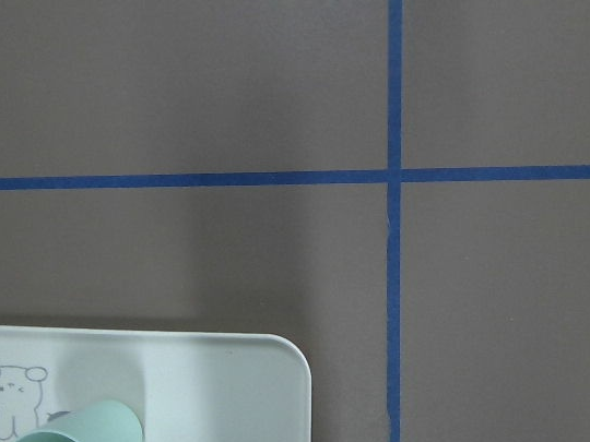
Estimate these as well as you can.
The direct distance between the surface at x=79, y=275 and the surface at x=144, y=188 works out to 9.0 cm.
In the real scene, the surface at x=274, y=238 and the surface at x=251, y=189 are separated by 4.2 cm, point to point.
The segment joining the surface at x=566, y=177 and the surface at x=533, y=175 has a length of 2.3 cm.
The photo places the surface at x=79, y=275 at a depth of 41.0 cm.
